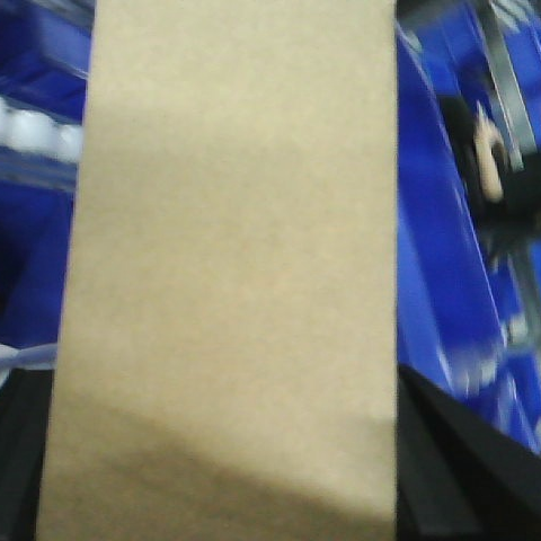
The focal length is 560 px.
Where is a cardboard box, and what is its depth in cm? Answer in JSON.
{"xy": [230, 258], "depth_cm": 8.9}
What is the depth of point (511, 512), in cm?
6.8
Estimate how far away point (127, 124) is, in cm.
9.4
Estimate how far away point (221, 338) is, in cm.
8.7
